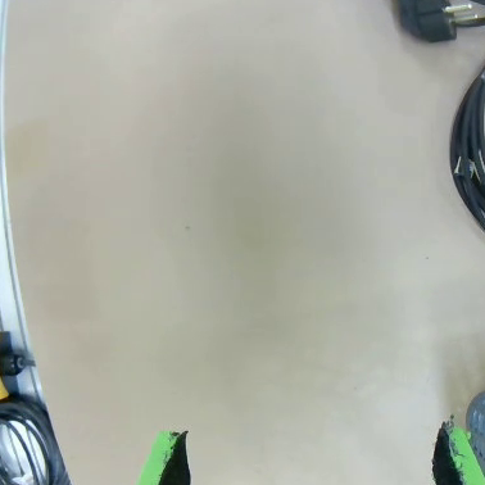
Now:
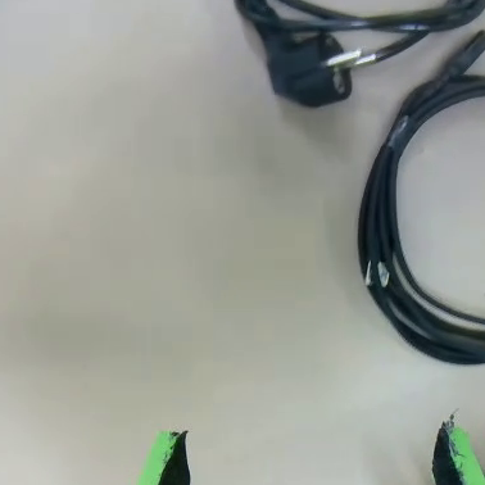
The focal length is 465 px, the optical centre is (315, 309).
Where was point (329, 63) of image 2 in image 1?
[446, 10]
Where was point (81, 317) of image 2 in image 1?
[202, 165]
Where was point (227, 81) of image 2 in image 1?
[364, 15]
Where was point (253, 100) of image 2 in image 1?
[382, 31]
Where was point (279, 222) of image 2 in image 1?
[391, 118]
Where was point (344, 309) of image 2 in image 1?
[434, 195]
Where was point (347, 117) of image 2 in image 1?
[450, 58]
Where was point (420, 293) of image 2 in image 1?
out of view
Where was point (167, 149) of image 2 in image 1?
[310, 50]
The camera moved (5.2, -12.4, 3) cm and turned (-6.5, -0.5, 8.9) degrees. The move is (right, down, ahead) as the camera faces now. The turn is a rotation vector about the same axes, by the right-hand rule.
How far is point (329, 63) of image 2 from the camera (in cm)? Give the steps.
Same point in image 1: (446, 10)
Lens distortion: too large to triangulate
Estimated depth ≈ 20.8 cm
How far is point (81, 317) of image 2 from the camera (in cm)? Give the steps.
Same point in image 1: (202, 165)
Lens distortion: too large to triangulate
Estimated depth ≈ 26.0 cm
